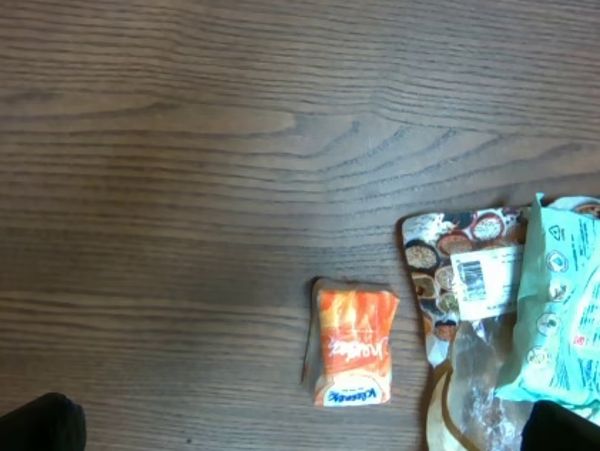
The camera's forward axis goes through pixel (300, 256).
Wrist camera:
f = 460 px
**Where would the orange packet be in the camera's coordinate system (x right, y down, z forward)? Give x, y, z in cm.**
(3.4, 5.1, 27.4)

